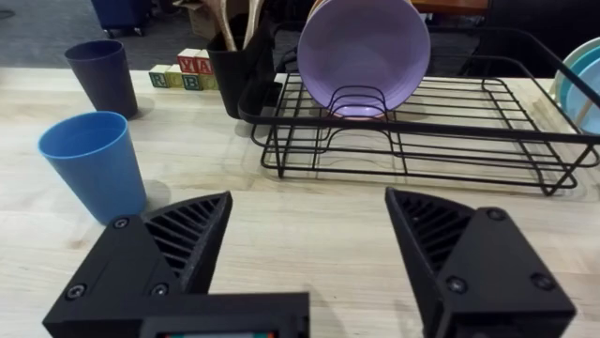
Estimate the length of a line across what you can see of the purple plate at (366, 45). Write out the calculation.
Real span ≈ 17.5 cm
Edge pixels: (298, 58), (428, 58)
Span in pixels = 428 - 298 = 130 px
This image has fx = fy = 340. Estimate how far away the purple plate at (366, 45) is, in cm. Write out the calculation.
Depth = focal length * real span / span in pixels = 340 * 17.5 / 130 = 45.8 cm
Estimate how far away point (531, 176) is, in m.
0.42
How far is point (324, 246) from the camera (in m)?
0.35
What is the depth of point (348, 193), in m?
0.40
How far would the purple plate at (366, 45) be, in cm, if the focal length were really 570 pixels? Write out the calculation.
Depth = focal length * real span / span in pixels = 570 * 17.5 / 130 = 76.7 cm
